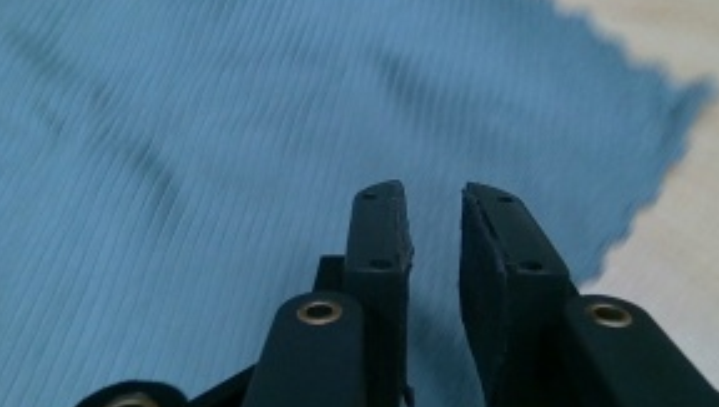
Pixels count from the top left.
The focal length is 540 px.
the surface at x=595, y=328 observed depth: 6.6 cm
the surface at x=612, y=183 camera range: 13.6 cm
depth reading for the surface at x=235, y=250: 13.1 cm
sensor-to-surface at x=13, y=53 distance: 16.5 cm
